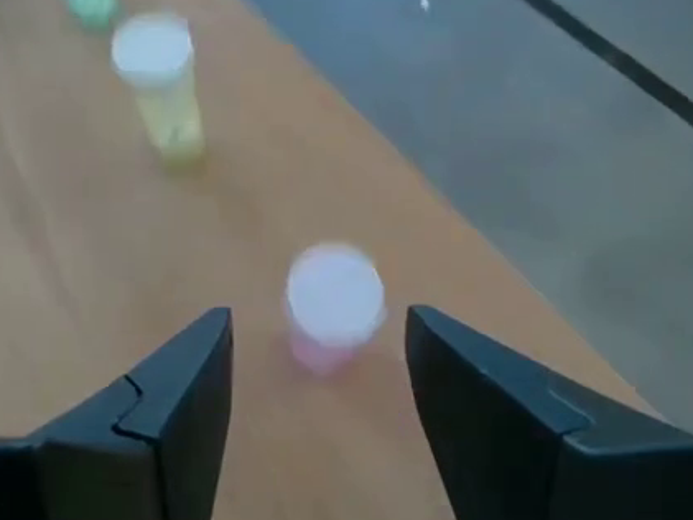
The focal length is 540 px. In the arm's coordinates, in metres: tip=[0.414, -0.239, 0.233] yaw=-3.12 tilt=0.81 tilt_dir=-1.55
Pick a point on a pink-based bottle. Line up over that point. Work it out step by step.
Pink-based bottle: pixel (328, 308)
Where the gripper would land: (308, 400)
Gap right in the picture ≈ 0.003 m
Gap up in the picture ≈ 0.014 m
Picture right, in the arm's axes = (cos(yaw), sin(yaw)) = (cos(-3.12), sin(-3.12)) = (-1.000, -0.022)
Picture up, in the arm's axes = (-sin(yaw), cos(yaw)) = (0.022, -1.000)
Move = gap right × picture right + gap up × picture up = 0.003 × (-1.000, -0.022) + 0.014 × (0.022, -1.000) = (-0.003, -0.014) m
New position = tip + move = (0.414, -0.239) + (-0.003, -0.014) = (0.411, -0.253) m
Length of the move = √((-0.003)² + (-0.014)²) = 0.014 m
Lined up before the move (within 0.02 m)? 0.014 < 0.02, so yes
